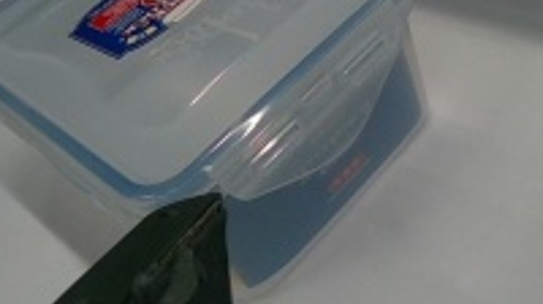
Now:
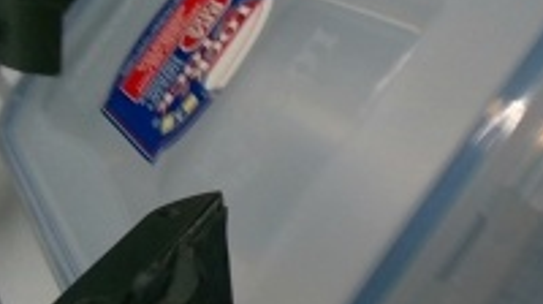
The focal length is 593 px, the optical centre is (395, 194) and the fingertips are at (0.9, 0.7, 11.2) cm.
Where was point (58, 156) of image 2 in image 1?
[16, 63]
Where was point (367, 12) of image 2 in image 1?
out of view
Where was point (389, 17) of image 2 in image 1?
out of view
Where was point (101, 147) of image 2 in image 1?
[67, 56]
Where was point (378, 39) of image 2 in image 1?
[276, 1]
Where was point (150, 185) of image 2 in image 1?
[117, 71]
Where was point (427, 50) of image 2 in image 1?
[302, 15]
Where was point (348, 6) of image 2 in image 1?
out of view
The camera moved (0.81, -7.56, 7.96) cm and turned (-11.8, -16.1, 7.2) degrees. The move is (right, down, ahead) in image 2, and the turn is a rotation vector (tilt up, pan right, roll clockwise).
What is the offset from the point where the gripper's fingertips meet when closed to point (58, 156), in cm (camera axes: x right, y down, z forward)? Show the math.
In image 1: (16, 63)
Lens distortion: small
Corrected for the turn = (16, 63) rotated by (11.8, 16.1, -7.2) degrees = (187, -10)
Disparity in y = -10 - 156 = -166 px
Pixels from centre = -10 - 194 = -204 px
Depth = (focal length * move down - pixels from centre * move ahead) / disparity = (593 * (-7.56) - (-204) * 7.96) / (-166) = (-4483.08 - (-1623.84)) / (-166) = -2859.24 / (-166) = 17.2 cm
Right of the camera = (x - centre x) * depth / focal length = (58 - 395) * 17.2 / 593 = -9.8 cm
Down from the camera = (y - centre y) * depth / focal length = (156 - 194) * 17.2 / 593 = -1.1 cm
From the fingertips = (right, down, depth) - fingertips = (-9.8, -1.1, 17.2) - (0.9, 0.7, 11.2) = (-10.7, -1.8, 6.0) cm
If I closed now, would that point be between the fingertips? no
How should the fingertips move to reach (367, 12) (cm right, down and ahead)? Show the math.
In image 1: out of view, so can't triangulate
Depth by eye ~ 11.8 cm
Right of the camera = (x - centre x) * depth / focal length = (367 - 395) * 11.8 / 593 = -0.6 cm
Down from the camera = (y - centre y) * depth / focal length = (12 - 194) * 11.8 / 593 = -3.6 cm
From the fingertips = (right, down, depth) - fingertips = (-0.6, -3.6, 11.8) - (0.9, 0.7, 11.2) = (-1.5, -4.3, 0.6) cm
If I closed now, would that point be between the fingertips? no
